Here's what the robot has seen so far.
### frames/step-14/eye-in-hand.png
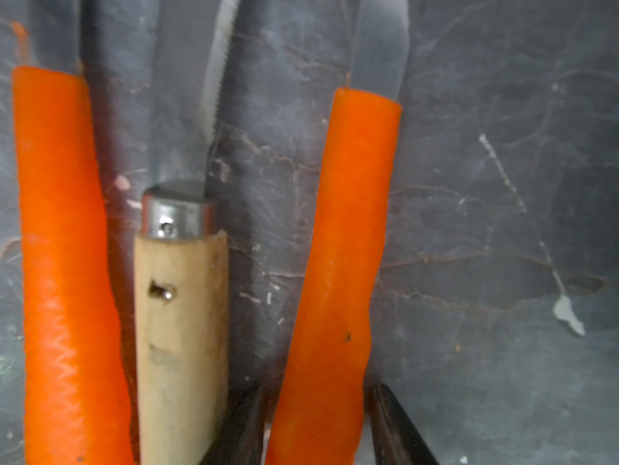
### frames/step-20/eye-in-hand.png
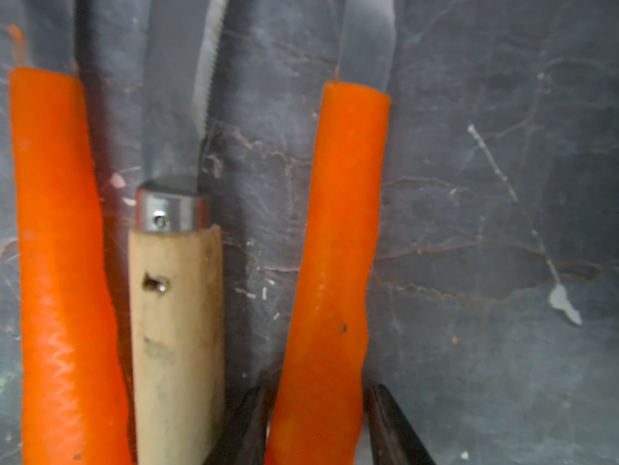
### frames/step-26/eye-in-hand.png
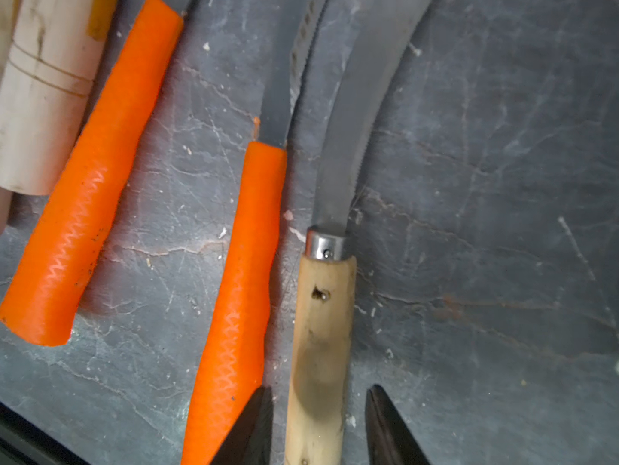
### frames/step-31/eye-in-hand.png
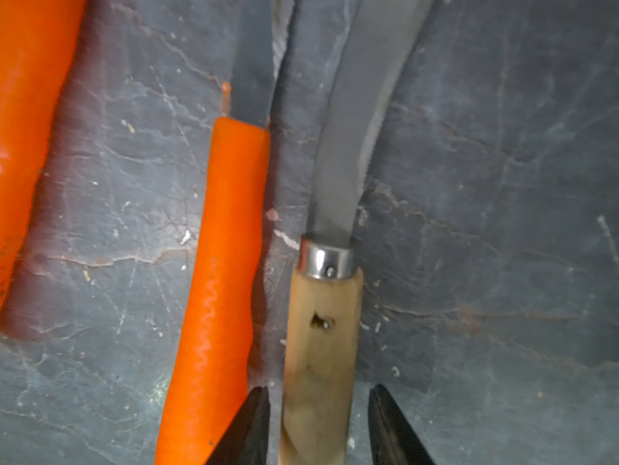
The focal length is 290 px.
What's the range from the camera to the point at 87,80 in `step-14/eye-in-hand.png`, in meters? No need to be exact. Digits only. 0.07
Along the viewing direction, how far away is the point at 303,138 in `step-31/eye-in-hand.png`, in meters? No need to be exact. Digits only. 0.08
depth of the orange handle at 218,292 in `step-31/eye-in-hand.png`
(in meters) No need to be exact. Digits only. 0.08
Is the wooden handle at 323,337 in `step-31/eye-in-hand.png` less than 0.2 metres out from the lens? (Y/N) Y.
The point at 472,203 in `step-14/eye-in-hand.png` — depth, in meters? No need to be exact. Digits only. 0.08
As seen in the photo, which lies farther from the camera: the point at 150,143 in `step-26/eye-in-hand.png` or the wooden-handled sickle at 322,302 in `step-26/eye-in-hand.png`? point at 150,143 in `step-26/eye-in-hand.png`
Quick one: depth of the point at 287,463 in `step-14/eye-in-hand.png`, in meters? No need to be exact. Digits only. 0.08
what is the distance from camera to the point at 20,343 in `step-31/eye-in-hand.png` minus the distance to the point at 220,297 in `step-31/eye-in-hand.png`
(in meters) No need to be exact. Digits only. 0.03
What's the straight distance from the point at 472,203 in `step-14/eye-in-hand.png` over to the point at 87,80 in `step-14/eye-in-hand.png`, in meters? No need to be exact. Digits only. 0.10
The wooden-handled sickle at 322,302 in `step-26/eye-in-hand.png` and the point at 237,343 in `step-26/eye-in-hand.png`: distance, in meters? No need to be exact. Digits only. 0.04
